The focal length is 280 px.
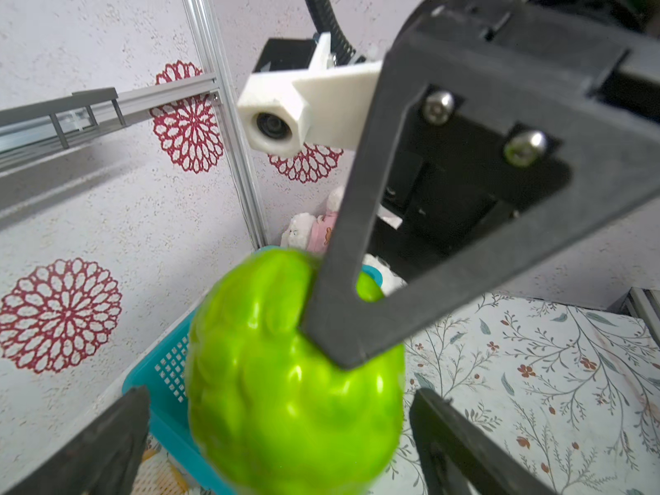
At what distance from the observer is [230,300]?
71mm

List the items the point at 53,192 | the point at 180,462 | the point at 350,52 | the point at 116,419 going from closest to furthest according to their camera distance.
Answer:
the point at 116,419 → the point at 350,52 → the point at 180,462 → the point at 53,192

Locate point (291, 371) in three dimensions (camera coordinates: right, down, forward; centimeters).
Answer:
(-1.0, 2.8, 6.6)

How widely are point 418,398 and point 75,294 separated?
0.530m

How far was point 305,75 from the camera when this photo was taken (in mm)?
108

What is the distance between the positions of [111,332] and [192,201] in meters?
0.287

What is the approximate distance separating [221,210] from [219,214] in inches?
0.47

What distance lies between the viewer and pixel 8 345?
318 millimetres

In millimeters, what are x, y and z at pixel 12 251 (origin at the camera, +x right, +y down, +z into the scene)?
(-437, 6, 313)

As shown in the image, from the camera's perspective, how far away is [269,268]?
0.074m

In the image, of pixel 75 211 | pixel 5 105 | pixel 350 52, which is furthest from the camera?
pixel 75 211

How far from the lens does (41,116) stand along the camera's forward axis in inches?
9.88

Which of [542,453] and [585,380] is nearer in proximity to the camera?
[542,453]

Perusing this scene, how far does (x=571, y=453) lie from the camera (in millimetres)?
360

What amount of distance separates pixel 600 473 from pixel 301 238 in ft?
1.675

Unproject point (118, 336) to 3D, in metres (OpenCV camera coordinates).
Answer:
(-0.391, 0.155, 0.455)

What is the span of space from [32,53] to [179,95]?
21.0cm

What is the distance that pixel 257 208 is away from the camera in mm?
725

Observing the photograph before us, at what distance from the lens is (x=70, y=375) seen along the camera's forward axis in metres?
0.390

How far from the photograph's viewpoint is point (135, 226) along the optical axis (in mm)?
467

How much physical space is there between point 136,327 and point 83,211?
223mm

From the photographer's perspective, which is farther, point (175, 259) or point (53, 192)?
point (175, 259)

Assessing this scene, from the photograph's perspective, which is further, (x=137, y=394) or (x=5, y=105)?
(x=5, y=105)
